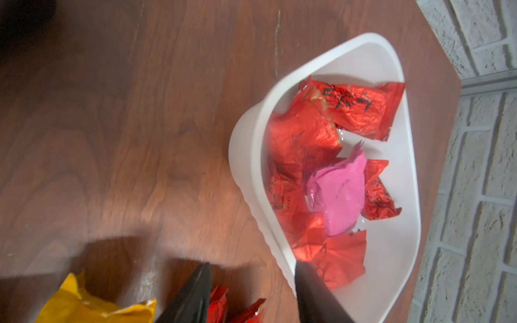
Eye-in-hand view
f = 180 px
**Question:** To grab the yellow bag near (72, 306), do I steer left or right? Return JSON.
**Answer:** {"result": "left"}

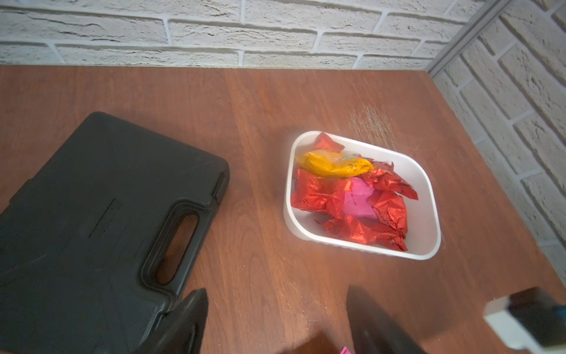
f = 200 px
**Question:** To grab the white storage box near (423, 235), do I steer left or right? Return JSON.
**Answer:** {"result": "right"}

